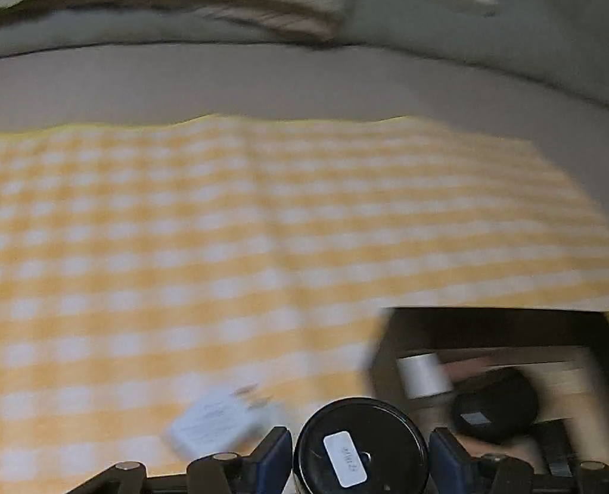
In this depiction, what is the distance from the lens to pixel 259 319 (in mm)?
313

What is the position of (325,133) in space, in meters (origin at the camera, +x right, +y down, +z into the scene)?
(0.022, -0.138, 0.526)

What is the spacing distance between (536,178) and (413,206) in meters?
0.250

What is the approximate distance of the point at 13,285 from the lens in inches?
11.29

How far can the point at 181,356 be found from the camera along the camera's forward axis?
280 millimetres

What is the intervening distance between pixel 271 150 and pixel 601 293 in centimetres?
39.3

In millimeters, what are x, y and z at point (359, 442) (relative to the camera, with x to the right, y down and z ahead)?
(16, 58, 123)

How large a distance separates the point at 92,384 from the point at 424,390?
0.212m

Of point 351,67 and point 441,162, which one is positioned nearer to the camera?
point 441,162

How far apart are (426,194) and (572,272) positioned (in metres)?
0.182

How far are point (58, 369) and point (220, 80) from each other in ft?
1.574

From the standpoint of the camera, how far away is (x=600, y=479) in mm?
67

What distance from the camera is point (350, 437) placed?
124 mm

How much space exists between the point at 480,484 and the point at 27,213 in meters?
0.399

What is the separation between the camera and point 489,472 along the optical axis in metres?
0.085

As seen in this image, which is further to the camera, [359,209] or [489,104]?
[489,104]

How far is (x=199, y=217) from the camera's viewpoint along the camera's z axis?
0.383 m

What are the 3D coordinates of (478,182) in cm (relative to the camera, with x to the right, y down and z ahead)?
(20.4, -8.3, 50.1)

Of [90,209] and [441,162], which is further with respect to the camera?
[441,162]

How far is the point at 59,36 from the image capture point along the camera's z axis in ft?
2.011

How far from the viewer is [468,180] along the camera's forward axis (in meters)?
0.498

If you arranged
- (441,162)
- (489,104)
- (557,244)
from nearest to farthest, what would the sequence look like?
(557,244) < (441,162) < (489,104)

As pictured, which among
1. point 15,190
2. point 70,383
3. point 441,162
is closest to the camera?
point 70,383
